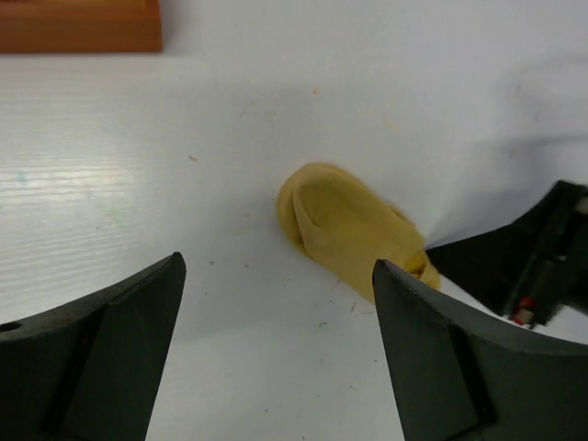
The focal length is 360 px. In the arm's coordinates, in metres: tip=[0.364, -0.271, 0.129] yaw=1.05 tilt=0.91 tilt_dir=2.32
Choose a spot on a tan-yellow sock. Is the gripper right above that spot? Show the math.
Tan-yellow sock: pixel (332, 216)
Spot straight below the gripper: (228, 243)
Offset right in the picture ≈ 0.075 m
Offset up in the picture ≈ 0.020 m
Picture right, in the arm's axes = (cos(yaw), sin(yaw)) = (cos(1.05), sin(1.05)) = (0.498, 0.867)
Picture up, in the arm's axes = (-sin(yaw), cos(yaw)) = (-0.867, 0.498)
Move = offset right × picture right + offset up × picture up = 0.075 × (0.498, 0.867) + 0.020 × (-0.867, 0.498) = (0.020, 0.075) m
Target = tip + move = (0.364, -0.271) + (0.020, 0.075) = (0.384, -0.196) m
Length of the move = √(0.020² + 0.075²) = 0.078 m
Lined up (within 0.02 m)? 0.078 ≥ 0.02, so no
